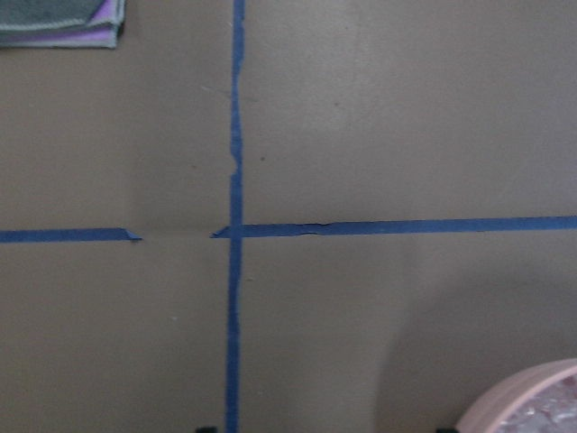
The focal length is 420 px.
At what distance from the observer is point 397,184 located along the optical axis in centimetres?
33.0

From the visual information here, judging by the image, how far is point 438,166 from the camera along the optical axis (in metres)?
0.33

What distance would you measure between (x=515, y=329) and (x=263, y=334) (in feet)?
0.62

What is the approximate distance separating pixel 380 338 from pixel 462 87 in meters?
0.21

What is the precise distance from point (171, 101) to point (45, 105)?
10.4 cm

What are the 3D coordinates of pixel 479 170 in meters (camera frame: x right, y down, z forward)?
(0.150, -0.035, 0.331)

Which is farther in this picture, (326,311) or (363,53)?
(363,53)

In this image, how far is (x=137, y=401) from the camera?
1.014ft

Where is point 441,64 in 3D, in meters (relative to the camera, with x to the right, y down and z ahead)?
(0.125, -0.124, 0.343)

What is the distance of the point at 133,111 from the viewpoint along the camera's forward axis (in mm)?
339

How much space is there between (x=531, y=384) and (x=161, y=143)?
29.7 cm

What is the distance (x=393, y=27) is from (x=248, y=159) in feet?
0.54

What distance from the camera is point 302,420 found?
306 mm

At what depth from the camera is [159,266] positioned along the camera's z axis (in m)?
0.32

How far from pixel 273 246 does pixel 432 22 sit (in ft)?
0.75

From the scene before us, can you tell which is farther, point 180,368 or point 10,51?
point 10,51

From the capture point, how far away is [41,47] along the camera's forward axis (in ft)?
1.14

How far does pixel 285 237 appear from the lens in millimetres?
325

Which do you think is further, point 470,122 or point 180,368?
point 470,122

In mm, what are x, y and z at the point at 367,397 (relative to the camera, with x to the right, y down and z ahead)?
(58, 135, 308)

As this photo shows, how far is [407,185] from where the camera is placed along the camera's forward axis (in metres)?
0.33
